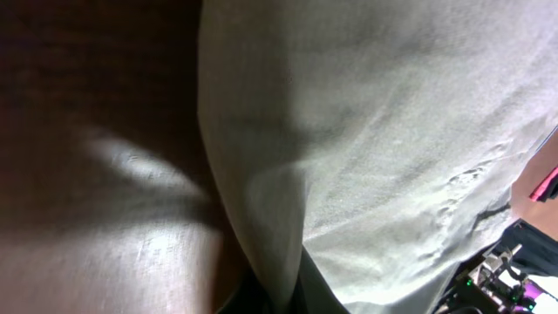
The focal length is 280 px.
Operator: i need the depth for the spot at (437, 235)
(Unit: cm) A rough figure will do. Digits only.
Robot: 19
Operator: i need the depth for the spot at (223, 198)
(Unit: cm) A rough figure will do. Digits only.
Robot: 8
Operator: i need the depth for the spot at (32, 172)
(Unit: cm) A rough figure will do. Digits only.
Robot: 5
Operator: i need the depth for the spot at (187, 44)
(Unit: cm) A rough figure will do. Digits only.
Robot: 6
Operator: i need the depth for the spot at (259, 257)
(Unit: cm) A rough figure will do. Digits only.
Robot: 8
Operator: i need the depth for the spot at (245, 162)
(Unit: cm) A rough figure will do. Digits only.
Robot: 8
